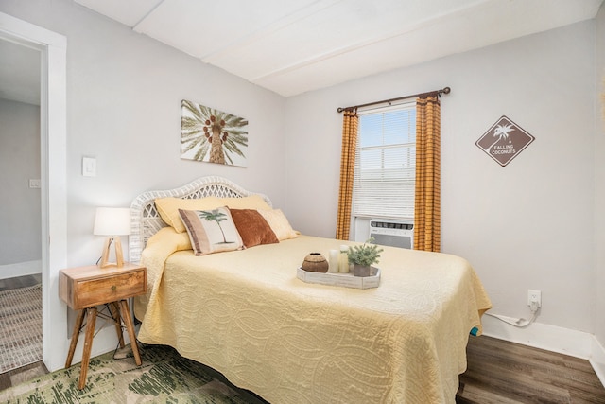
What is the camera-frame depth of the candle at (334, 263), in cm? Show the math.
Opposite edges: (334, 249), (333, 273)
Actual size across the line of sight ≈ 13.4 cm
Size in the image = √((334 − 333)² + (273 − 249)²) = 24 px
Focal length ≈ 300 px
Distance = focal length × actual size ÷ size in the image = 300 × 13.4 ÷ 24 = 167.5 cm
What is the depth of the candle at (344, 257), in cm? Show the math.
Opposite edges: (343, 244), (344, 273)
Actual size across the line of sight ≈ 15.9 cm
Size in the image = √((344 − 343)² + (273 − 244)²) = 29 px
Distance = focal length × actual size ÷ size in the image = 300 × 15.9 ÷ 29 = 164.5 cm
